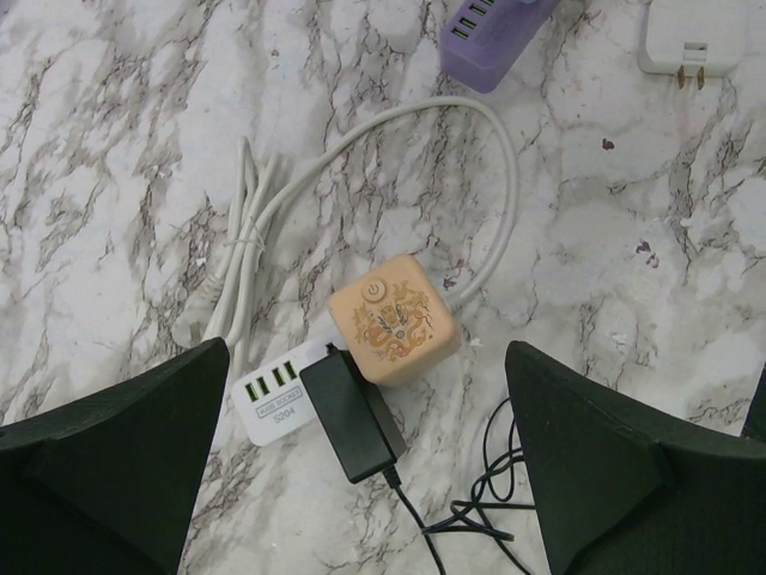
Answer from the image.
[request] If the gripper drifted off the black adapter and ended up over the purple power strip seen at (487, 35), which way did it drift, right or left?
[reply] Right.
[request] From the camera's view, to catch the purple power strip seen at (487, 35) before it topples sideways into the black adapter, put the support on its right or left side?
[reply] Left.
